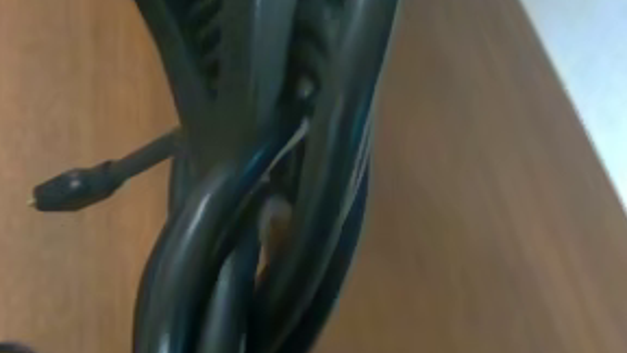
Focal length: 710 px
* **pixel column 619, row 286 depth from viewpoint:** 66.5 cm
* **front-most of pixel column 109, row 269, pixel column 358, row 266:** pixel column 109, row 269
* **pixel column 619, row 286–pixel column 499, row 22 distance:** 32.9 cm
